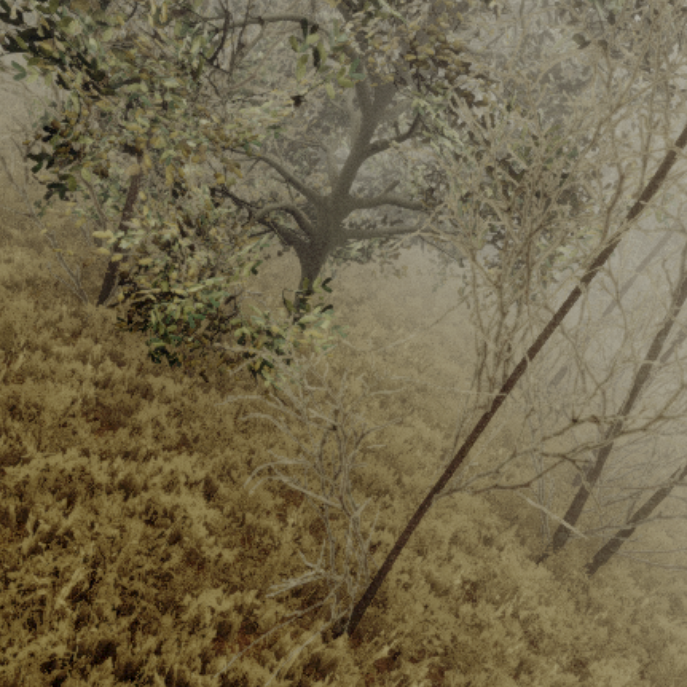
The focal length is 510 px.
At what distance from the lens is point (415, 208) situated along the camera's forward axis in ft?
26.3

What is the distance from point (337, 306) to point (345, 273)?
115 inches

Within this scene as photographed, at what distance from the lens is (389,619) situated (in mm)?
5088

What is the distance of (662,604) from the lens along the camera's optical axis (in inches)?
293

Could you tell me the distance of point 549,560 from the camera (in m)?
7.14

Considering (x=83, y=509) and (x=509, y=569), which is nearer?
(x=83, y=509)

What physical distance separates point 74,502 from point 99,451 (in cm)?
79

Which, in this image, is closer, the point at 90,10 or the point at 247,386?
the point at 90,10

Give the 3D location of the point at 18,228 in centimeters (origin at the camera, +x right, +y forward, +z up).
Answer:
(-631, 960, 225)

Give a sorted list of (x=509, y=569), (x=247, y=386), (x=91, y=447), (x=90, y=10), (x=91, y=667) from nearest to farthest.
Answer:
(x=91, y=667) < (x=90, y=10) < (x=91, y=447) < (x=509, y=569) < (x=247, y=386)

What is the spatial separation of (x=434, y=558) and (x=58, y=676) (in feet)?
13.4

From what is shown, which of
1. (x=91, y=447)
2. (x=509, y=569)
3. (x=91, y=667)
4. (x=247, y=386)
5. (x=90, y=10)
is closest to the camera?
(x=91, y=667)

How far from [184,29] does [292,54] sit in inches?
212

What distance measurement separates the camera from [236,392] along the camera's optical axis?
25.3 ft

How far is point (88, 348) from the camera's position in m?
6.92

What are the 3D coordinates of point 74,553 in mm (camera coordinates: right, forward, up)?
(-2301, 4404, -1776)

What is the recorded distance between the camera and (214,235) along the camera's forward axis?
5835 millimetres

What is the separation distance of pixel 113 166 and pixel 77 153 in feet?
15.5

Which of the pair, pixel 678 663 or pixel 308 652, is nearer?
pixel 308 652

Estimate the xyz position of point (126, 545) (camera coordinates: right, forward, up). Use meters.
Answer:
(-1.79, 4.26, -1.65)

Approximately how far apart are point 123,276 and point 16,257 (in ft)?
9.34

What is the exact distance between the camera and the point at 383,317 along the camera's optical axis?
13.4 meters

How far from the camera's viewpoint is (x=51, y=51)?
399 centimetres
